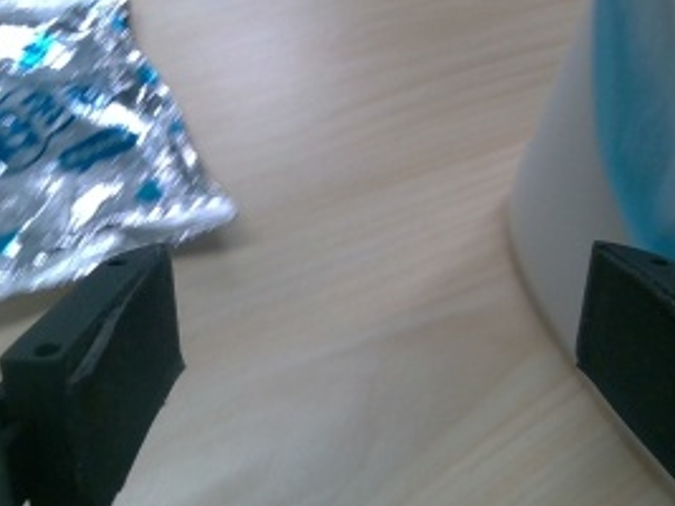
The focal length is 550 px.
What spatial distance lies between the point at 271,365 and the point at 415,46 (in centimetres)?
18.7

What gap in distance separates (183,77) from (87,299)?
0.195m

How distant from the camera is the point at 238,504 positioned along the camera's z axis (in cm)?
14.9

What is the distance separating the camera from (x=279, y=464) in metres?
0.156

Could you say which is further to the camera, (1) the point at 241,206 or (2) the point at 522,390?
(1) the point at 241,206

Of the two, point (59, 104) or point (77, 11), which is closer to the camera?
point (59, 104)

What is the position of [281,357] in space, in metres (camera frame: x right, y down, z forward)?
(-0.018, 0.033, 0.174)

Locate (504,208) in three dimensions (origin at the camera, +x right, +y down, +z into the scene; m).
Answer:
(0.066, -0.018, 0.219)

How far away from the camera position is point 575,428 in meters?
0.169

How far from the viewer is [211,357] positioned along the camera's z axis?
0.565 ft

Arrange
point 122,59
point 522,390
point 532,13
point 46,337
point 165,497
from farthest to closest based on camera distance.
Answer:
point 532,13
point 122,59
point 522,390
point 165,497
point 46,337

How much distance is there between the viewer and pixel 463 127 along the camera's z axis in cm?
24.5

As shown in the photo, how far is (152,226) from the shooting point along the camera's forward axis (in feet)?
0.611

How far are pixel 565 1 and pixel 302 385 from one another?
280mm

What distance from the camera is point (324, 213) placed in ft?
0.688

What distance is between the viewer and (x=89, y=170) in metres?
0.204

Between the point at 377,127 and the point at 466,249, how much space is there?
0.231 ft

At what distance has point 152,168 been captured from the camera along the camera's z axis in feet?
0.673

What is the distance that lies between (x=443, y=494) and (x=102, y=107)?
0.632 feet

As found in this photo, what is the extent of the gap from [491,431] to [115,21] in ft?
0.776

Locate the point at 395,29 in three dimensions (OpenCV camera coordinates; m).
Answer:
(0.030, -0.118, 0.287)

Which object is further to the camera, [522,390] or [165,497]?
[522,390]

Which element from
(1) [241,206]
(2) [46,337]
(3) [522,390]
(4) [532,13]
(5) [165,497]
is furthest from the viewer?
(4) [532,13]
